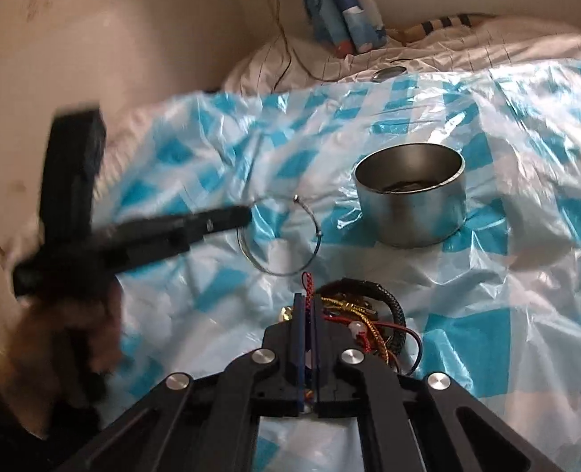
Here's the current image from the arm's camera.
3D distance between point 272,43 and point 378,114 = 641 mm
farther target (point 346,61, point 321,183) = Point 346,61
the checked plastic sheet at pixel 529,293 z distance from camera = 122 mm
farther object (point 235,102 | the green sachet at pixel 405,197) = Can't see any green sachet
